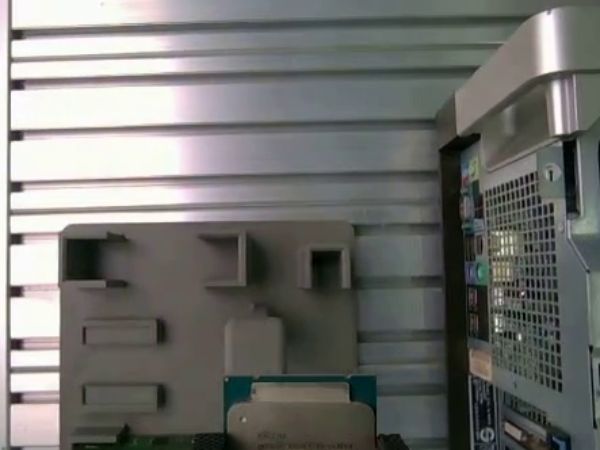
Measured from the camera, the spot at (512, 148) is thirty-two centimetres away.
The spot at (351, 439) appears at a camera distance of fifteen centimetres.
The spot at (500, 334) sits thirty-three centimetres from the camera.
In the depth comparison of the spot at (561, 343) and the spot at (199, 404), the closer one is the spot at (561, 343).
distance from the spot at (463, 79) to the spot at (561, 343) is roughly twenty-three centimetres
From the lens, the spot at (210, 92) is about forty-one centimetres away.
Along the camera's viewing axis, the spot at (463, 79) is forty-two centimetres out.
